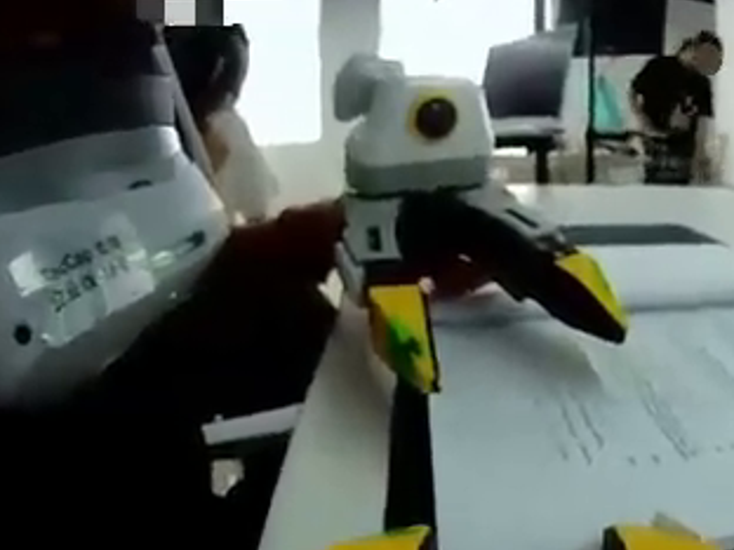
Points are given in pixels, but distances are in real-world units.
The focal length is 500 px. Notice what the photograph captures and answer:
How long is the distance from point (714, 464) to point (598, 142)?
2.249 m

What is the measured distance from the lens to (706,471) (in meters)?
0.132

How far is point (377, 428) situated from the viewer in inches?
8.01

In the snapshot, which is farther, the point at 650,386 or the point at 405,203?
the point at 405,203

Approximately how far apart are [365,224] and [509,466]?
0.147 m

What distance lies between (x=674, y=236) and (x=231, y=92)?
87.0 cm

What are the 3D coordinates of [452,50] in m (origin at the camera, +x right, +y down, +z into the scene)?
(0.703, -2.154, 4.391)

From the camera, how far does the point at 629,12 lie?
5.819ft

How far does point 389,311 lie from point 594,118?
6.872 ft

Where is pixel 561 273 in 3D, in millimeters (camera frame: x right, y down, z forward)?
(89, -1, 218)

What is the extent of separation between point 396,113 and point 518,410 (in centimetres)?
16.2

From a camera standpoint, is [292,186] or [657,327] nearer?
[657,327]

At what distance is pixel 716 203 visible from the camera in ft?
2.284

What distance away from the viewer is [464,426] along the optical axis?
191 millimetres

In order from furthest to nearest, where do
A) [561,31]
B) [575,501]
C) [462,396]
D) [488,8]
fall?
[488,8], [561,31], [462,396], [575,501]

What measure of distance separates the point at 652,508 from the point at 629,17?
2.307 m

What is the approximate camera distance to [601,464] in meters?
0.152

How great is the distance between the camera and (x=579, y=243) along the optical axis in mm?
469

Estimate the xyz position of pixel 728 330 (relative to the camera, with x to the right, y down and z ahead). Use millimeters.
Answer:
(207, 32, 233)

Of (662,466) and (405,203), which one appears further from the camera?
(405,203)

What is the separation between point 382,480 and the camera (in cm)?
16.9

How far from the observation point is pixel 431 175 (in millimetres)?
268

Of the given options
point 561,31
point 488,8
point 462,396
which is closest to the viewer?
point 462,396
